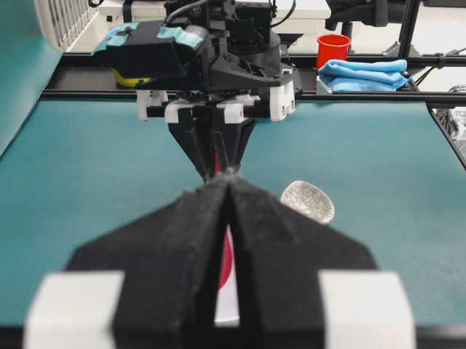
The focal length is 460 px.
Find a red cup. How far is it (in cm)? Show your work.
Pixel: (333, 49)
Opposite edges: (317, 51), (347, 51)
Apparent size = 347 - 317 = 30 px
Physical size ≈ 5.8 cm
Distance from the camera = focal length * physical size / apparent size = 460 * 5.8 / 30 = 88.9 cm
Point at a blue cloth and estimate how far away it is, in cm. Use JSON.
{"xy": [364, 71], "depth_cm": 84.0}
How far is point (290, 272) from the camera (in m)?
0.06
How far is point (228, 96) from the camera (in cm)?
38.1
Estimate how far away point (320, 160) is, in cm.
64.9
